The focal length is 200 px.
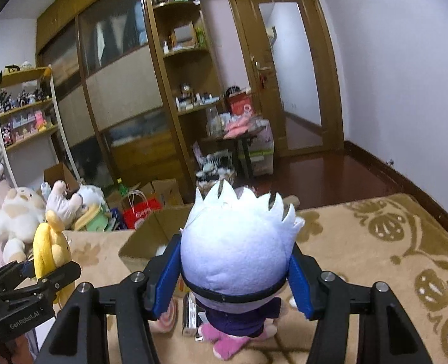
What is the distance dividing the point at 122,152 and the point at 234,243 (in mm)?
1679

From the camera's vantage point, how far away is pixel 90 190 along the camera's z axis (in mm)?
1016

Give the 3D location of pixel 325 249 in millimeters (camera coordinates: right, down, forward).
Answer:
(187, 125, 312)

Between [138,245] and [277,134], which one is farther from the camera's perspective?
[277,134]

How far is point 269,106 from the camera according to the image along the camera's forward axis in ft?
5.694

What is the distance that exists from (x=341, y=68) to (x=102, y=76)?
2177mm

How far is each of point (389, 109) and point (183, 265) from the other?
1615mm

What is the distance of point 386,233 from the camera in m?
0.282

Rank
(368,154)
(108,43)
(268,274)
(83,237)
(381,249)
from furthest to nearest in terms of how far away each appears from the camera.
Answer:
(368,154), (108,43), (83,237), (381,249), (268,274)

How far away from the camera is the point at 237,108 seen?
161.5 cm

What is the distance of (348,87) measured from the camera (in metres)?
1.483

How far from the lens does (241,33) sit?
4.735ft

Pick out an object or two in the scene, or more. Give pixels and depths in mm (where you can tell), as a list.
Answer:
- dark small packet [191,314]: 234 mm
- yellow plush [48,250]

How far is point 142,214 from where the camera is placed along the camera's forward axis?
1020mm

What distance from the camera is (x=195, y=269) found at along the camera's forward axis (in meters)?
0.087

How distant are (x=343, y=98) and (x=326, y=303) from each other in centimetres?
216.1

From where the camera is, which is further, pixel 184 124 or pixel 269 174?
pixel 269 174

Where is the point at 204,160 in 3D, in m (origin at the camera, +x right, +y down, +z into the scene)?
(-0.148, -0.165, 1.478)
